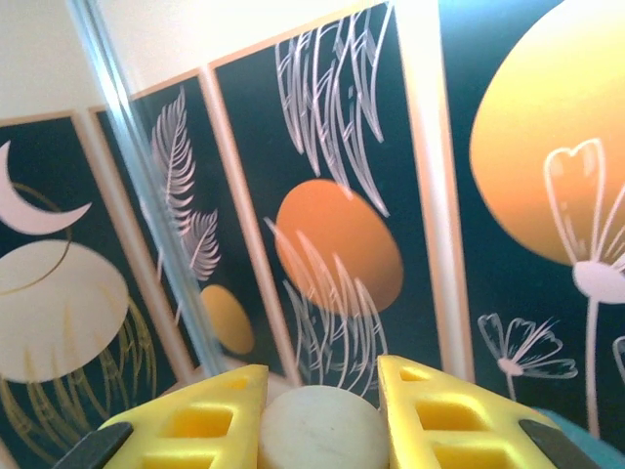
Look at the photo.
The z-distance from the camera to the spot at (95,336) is 75.4 cm.
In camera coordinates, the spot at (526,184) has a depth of 39.1 cm.
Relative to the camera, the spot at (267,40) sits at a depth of 51.4 cm.
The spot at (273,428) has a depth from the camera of 7.5 cm.
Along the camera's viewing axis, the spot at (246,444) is 6.3 cm out.
